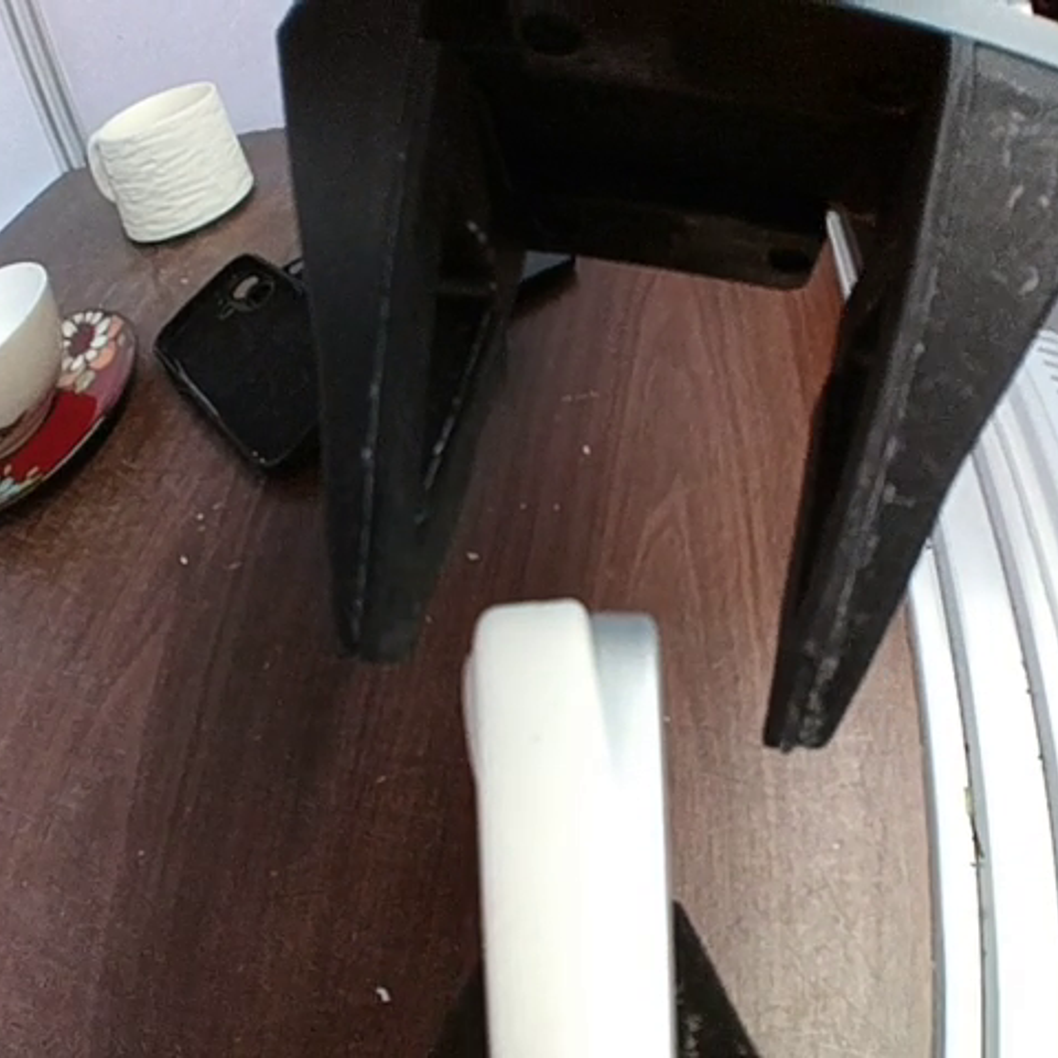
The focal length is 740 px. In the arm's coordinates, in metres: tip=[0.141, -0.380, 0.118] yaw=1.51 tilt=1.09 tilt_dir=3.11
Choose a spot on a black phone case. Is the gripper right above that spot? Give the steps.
Black phone case: at (247, 353)
Going straight down, the gripper lands at: (594, 935)
Offset right in the picture ≈ -0.171 m
Offset up in the picture ≈ 0.256 m
Picture right, in the arm's axes = (cos(yaw), sin(yaw)) = (cos(1.51), sin(1.51)) = (0.061, 0.998)
Picture up, in the arm's axes = (-sin(yaw), cos(yaw)) = (-0.998, 0.061)
Move = offset right * picture right + offset up * picture up = -0.171 * (0.061, 0.998) + 0.256 * (-0.998, 0.061) = (-0.266, -0.155) m
Target = tip + move = (0.141, -0.380) + (-0.266, -0.155) = (-0.125, -0.535) m
Distance to move = sqrt((-0.266)^2 + (-0.155)^2) = 0.308 m
Lined up (within 0.02 m)? 0.308 >= 0.02, so no
